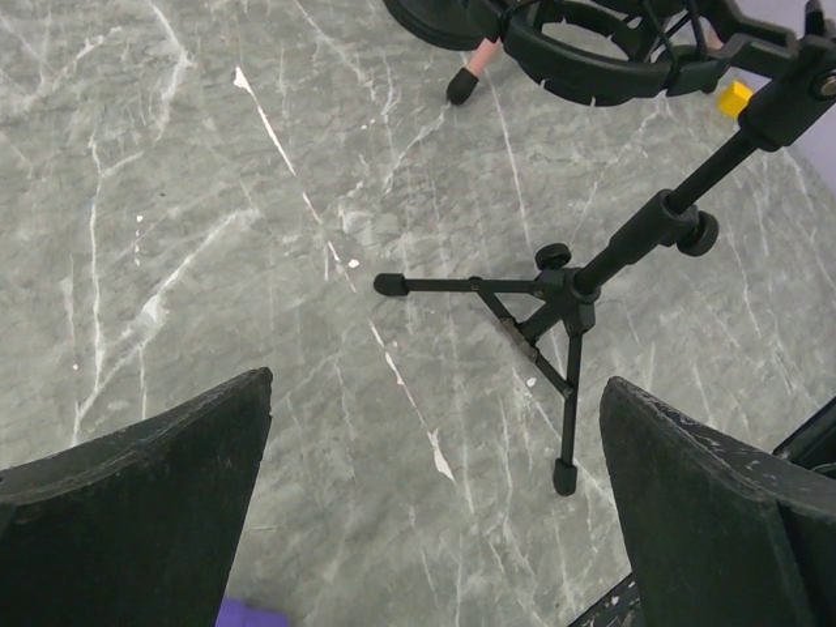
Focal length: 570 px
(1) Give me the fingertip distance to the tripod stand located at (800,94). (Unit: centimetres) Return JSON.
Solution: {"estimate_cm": 16.5}
